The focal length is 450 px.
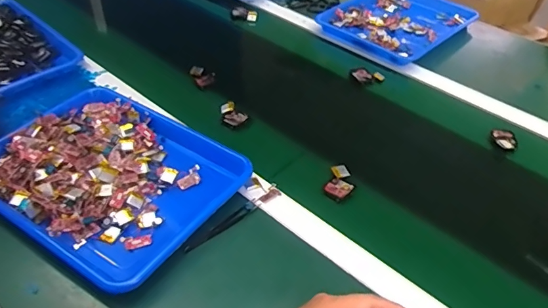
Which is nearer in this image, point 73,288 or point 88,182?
point 73,288

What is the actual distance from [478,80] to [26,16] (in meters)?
0.91

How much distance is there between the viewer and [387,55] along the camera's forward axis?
0.88 meters

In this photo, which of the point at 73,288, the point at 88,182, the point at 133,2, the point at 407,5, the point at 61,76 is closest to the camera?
the point at 73,288

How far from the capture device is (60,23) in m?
1.33

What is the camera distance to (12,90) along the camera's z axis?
76.4 centimetres

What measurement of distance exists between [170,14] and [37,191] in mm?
973

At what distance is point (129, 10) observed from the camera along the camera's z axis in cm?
147.9

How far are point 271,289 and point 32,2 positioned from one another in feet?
3.60

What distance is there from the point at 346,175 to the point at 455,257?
18.0cm

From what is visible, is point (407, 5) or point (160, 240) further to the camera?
point (407, 5)

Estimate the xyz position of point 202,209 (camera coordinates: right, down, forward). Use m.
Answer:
(-0.088, 0.069, 0.559)

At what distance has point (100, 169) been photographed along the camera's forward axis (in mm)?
606

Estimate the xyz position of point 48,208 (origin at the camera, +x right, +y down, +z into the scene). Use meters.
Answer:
(-0.268, 0.065, 0.551)

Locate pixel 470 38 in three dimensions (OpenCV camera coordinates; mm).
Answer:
(432, -252, 979)

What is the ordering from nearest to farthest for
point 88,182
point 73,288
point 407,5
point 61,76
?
point 73,288, point 88,182, point 61,76, point 407,5

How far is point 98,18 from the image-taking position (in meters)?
1.42

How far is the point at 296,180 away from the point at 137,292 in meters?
0.25

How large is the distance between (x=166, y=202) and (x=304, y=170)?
0.20 m

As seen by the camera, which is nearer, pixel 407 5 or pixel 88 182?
pixel 88 182

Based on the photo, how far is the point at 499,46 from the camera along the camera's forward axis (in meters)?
0.95

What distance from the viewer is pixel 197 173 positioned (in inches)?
24.55

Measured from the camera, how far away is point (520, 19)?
2.26m
